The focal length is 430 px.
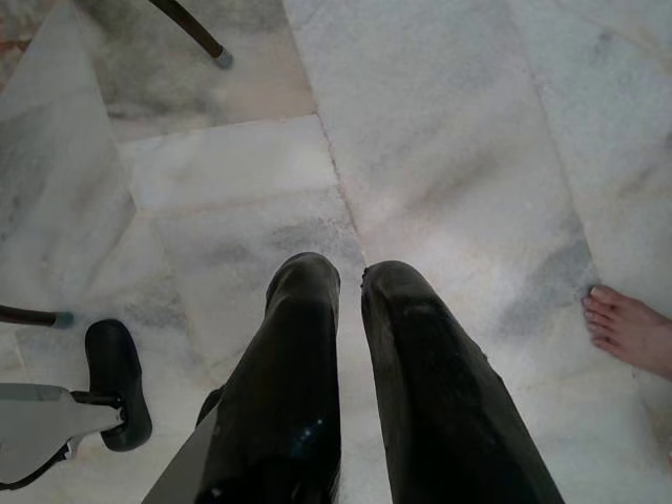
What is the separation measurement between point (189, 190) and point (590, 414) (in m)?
0.690

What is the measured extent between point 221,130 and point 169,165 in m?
0.096

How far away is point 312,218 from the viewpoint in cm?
63.8

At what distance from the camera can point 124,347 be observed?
63.2 cm

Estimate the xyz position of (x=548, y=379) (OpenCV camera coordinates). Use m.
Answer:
(0.317, 0.198, 0.631)

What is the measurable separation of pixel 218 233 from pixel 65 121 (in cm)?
29.5

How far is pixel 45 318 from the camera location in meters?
0.618

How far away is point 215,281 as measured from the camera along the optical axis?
2.113 ft

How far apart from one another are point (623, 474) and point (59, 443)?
0.760 metres

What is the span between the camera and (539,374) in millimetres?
631

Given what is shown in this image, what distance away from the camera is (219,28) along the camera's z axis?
2.102 feet

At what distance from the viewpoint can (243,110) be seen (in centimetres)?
64.3

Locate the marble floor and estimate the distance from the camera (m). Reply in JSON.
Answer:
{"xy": [473, 137], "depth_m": 0.630}

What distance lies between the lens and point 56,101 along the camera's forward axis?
653 millimetres

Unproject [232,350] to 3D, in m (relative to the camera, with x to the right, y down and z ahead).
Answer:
(-0.156, 0.156, 0.641)
